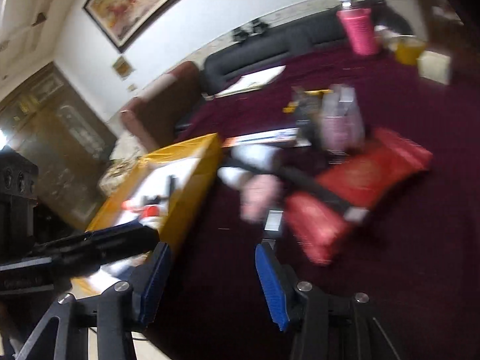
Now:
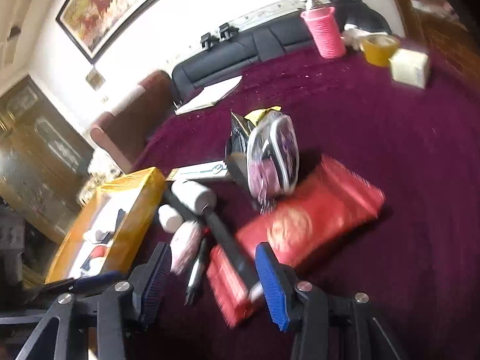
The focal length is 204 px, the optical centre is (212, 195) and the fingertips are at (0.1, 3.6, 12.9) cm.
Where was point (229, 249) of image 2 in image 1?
[313, 191]
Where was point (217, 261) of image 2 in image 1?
[297, 205]
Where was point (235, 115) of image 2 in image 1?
[296, 90]
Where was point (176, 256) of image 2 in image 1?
[248, 206]
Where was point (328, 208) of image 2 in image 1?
[390, 161]
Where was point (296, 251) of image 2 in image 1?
[372, 190]
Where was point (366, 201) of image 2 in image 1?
[417, 159]
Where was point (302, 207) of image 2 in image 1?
[371, 159]
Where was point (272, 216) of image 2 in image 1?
[348, 166]
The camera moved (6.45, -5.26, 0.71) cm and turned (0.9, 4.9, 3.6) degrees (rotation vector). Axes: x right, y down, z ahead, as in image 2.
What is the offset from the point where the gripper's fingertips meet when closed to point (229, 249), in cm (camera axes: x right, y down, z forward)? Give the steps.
In image 1: (313, 191)
Lens distortion: too large to triangulate
Estimated depth ≈ 17.7 cm
Right of the camera = (x - centre x) · depth / focal length = (229 - 212) · 17.7 / 204 = 1.5 cm
Down from the camera = (y - centre y) · depth / focal length = (249 - 195) · 17.7 / 204 = 4.7 cm
Offset = (right, down, depth) - fingertips = (1.5, 4.7, 17.7) - (0.1, 3.6, 12.9) = (1.4, 1.1, 4.8) cm
Between the fingers? no
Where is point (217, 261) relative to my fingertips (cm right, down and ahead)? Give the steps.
In image 1: (297, 205)
Lens distortion: too large to triangulate
Estimated depth ≈ 18.3 cm
Right of the camera ≈ 0.4 cm
Down from the camera ≈ 6.2 cm
Offset = (right, down, depth) - fingertips = (0.4, 6.2, 18.3) - (0.1, 3.6, 12.9) = (0.3, 2.6, 5.4) cm
Between the fingers? no
